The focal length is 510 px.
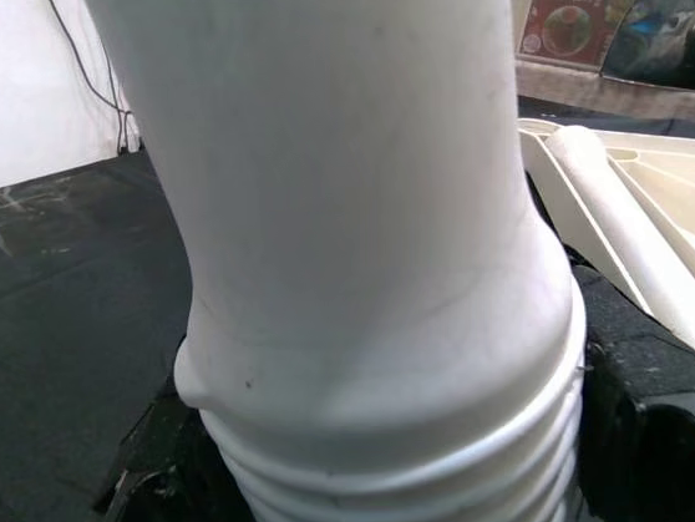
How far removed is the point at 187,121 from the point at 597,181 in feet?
1.051

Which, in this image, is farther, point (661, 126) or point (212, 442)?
point (661, 126)

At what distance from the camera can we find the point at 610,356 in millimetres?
62

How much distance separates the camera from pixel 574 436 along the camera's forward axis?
64 mm

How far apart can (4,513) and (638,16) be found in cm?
103.0

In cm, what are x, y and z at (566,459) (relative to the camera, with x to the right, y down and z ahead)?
(2.7, 2.4, 6.3)

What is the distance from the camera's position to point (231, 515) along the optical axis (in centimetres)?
6.8

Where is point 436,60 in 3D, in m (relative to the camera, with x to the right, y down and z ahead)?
(0.009, -0.021, 0.051)

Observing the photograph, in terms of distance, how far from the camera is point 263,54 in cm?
4.6

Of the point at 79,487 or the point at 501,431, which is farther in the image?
the point at 79,487

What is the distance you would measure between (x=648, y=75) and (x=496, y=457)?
99.6 cm

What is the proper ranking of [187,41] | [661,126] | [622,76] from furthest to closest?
[622,76], [661,126], [187,41]

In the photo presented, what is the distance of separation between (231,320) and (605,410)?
46 millimetres

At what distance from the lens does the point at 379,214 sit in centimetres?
5.5

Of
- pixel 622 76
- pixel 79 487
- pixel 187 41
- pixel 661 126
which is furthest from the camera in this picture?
pixel 622 76

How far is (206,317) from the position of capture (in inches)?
2.43

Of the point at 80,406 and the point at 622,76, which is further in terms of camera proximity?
the point at 622,76

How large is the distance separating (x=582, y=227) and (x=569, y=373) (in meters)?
0.262

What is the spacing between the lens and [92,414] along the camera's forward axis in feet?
0.627

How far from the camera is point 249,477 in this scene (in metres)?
0.062

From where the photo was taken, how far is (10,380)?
20.3 cm

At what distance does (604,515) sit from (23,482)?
174mm

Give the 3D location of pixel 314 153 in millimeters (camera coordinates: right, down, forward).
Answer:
(-3, -11, 51)
